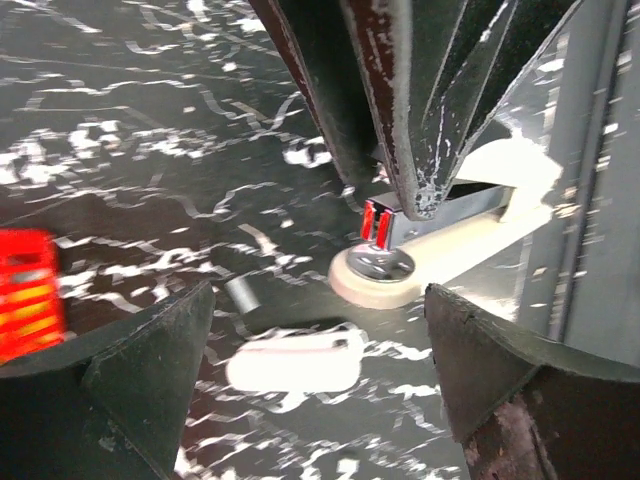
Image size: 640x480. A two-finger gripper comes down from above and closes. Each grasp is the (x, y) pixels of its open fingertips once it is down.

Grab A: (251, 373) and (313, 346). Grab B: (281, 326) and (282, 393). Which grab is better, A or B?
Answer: B

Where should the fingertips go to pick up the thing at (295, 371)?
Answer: [[289, 317], [306, 401]]

